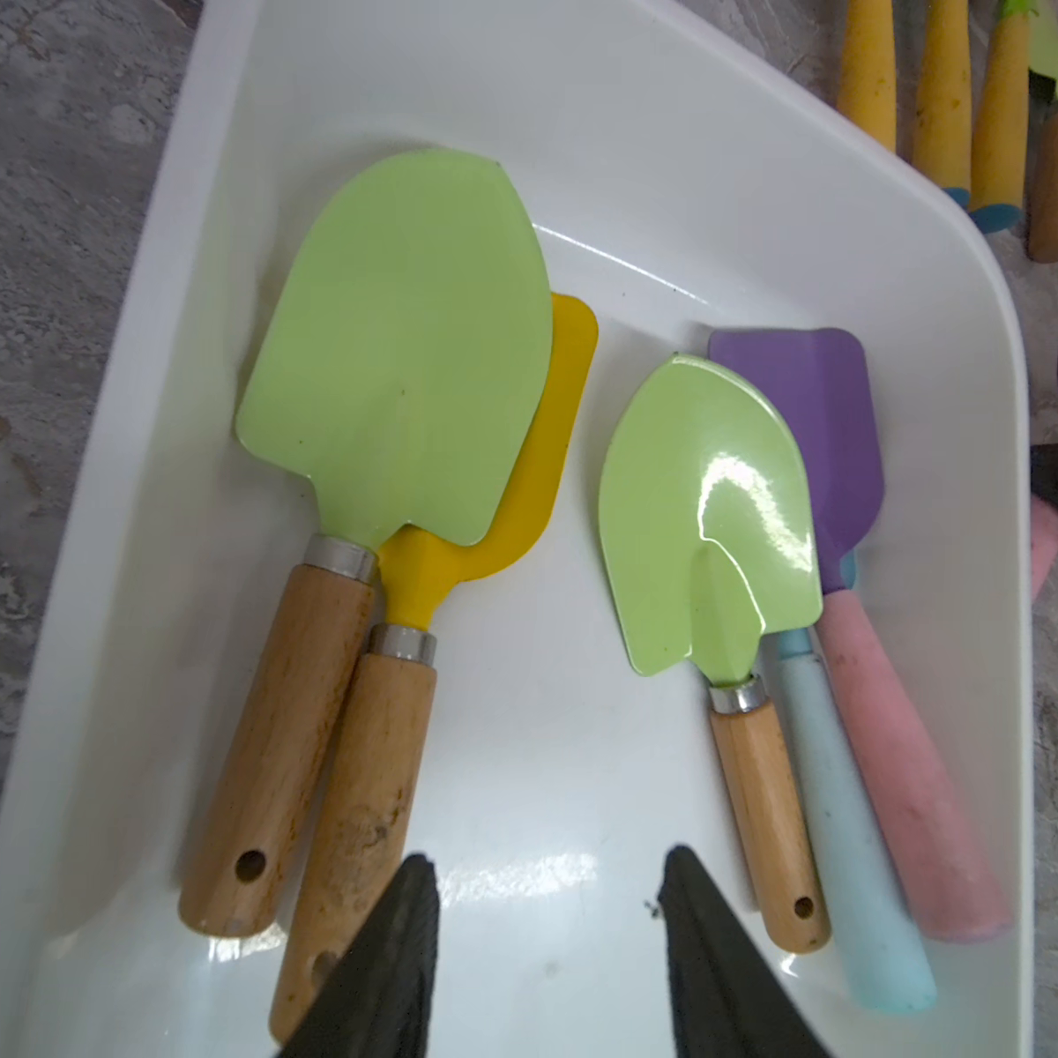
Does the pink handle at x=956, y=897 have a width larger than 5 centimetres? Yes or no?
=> no
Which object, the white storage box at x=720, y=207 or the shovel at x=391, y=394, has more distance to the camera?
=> Looks like the white storage box.
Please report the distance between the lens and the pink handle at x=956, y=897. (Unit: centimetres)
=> It's about 16.9 centimetres away.
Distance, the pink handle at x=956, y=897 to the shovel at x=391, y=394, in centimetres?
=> About 20.5 centimetres.
